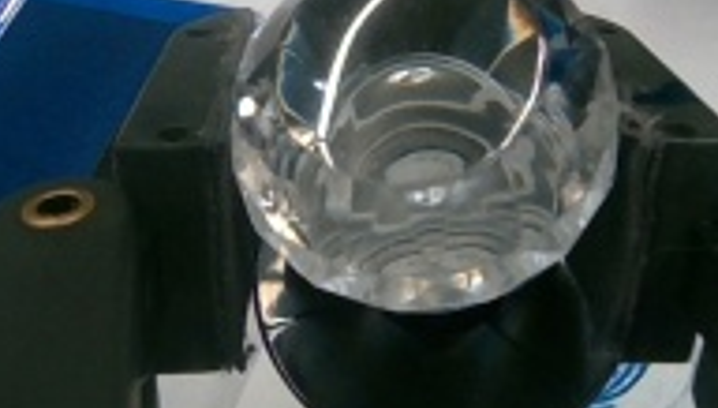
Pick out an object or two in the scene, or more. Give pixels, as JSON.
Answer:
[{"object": "clear-handled stamp", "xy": [420, 136]}]

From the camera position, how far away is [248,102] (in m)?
0.090

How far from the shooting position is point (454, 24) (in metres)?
0.098

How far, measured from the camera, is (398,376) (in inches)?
3.93

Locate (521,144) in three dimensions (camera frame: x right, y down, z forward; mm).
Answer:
(18, -7, 88)

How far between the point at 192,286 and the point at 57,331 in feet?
0.078

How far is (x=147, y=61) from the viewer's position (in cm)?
22.6

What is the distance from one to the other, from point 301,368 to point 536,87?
0.044 metres

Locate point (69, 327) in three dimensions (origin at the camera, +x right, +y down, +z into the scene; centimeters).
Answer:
(-2.2, 0.9, 6.3)

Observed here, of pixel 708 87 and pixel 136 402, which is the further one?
pixel 708 87

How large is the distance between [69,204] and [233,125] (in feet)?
0.063

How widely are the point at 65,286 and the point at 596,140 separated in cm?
5.5

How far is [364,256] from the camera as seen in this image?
3.39 inches

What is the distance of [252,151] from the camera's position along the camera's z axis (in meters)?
0.088

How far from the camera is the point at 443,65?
9.6 cm

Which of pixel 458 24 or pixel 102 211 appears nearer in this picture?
pixel 102 211

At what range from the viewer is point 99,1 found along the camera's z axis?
9.42 inches
